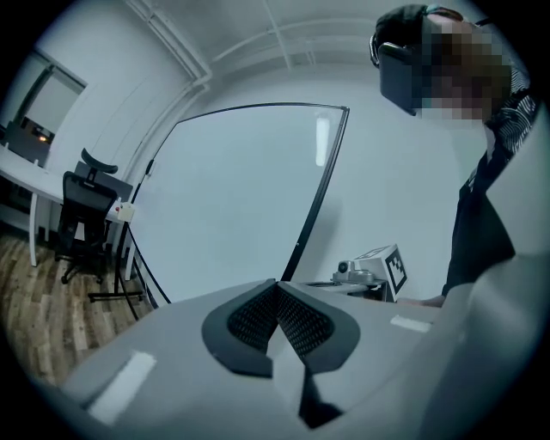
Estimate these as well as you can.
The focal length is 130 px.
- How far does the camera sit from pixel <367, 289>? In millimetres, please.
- 143 mm
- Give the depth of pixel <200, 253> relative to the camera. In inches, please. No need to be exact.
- 15 in
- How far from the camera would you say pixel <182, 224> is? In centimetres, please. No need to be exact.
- 44 cm
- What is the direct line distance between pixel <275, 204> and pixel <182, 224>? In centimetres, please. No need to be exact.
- 38 cm
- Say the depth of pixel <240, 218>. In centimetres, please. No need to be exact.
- 37 cm
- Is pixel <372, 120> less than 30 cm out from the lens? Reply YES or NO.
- NO
